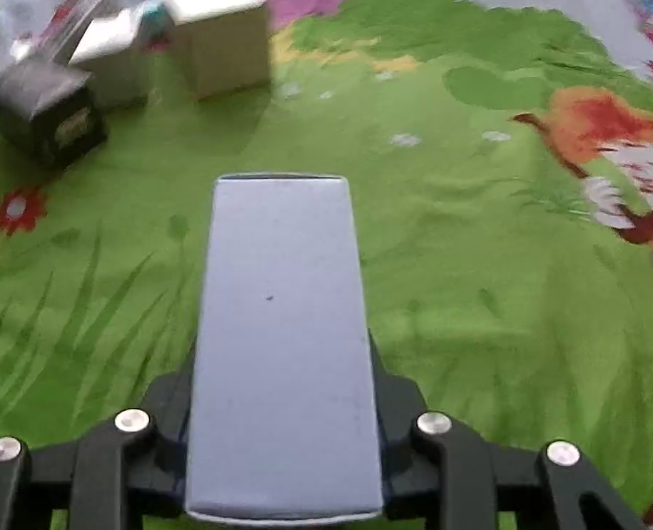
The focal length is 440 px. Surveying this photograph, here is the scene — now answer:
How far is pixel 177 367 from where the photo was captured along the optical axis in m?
0.133

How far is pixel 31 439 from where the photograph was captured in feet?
0.370

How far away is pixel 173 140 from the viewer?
0.207 metres

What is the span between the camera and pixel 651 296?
0.147m

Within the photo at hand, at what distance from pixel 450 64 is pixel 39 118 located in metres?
0.242

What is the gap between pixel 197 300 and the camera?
149 mm

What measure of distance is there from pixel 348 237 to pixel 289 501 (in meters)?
0.058

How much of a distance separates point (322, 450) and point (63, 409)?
3.87 inches

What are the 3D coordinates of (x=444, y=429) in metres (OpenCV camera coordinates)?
(0.024, 0.032, 0.080)

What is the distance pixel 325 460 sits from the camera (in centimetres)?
7.4

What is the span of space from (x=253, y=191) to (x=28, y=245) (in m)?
0.130

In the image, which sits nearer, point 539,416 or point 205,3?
point 539,416

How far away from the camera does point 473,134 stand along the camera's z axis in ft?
0.681

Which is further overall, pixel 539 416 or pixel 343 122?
pixel 343 122

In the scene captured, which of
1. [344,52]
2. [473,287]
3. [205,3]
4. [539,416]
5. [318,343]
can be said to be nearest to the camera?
[318,343]

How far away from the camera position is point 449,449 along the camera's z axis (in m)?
0.074

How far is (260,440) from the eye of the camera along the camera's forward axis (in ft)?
0.245

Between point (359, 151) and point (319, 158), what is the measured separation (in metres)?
0.019

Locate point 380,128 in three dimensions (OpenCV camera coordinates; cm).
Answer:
(2.7, -6.7, 21.0)

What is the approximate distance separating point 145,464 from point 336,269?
5.6 cm

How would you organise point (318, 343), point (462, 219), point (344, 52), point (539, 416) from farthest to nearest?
point (344, 52)
point (462, 219)
point (539, 416)
point (318, 343)

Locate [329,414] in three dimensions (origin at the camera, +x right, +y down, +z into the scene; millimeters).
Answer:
(1, 28, 79)

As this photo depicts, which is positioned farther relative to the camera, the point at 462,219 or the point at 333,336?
the point at 462,219
